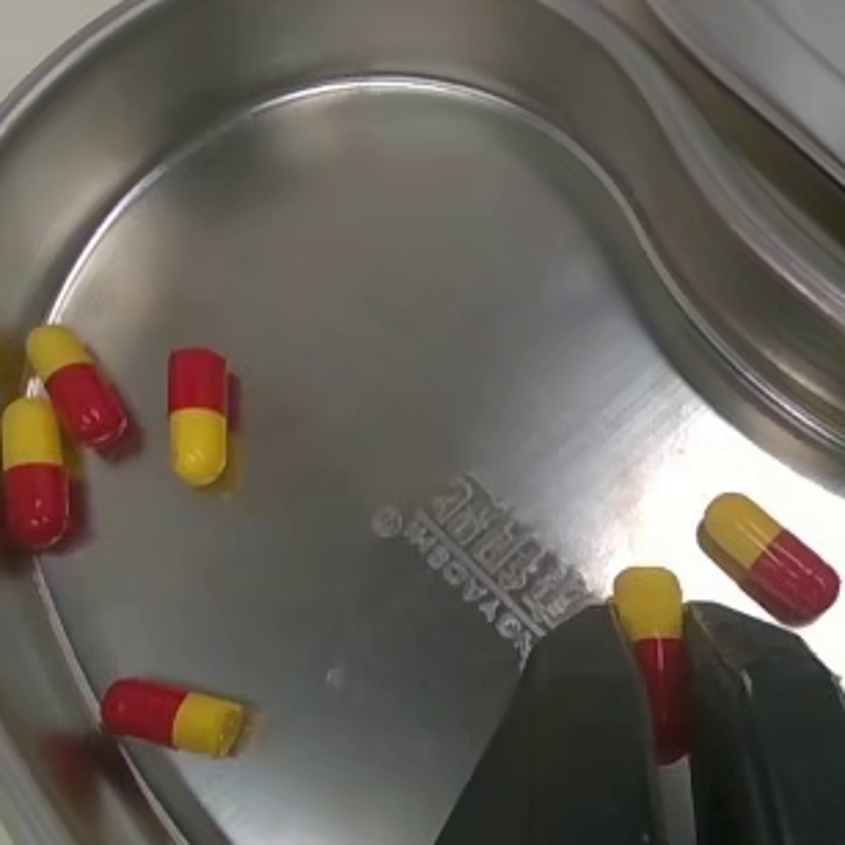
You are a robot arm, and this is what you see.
To move the pinched capsule seen at <37, 480> onto the spot of the red-yellow capsule seen at <794, 584> by the shortest path, which way does it go in the image, left or right?
A) left B) right

B)

If motion from the red-yellow capsule seen at <794, 584>'s position to the pinched capsule seen at <37, 480>'s position continued one more equal step, would it end up to the right or left of the pinched capsule seen at <37, 480>?
A) right B) left

B)

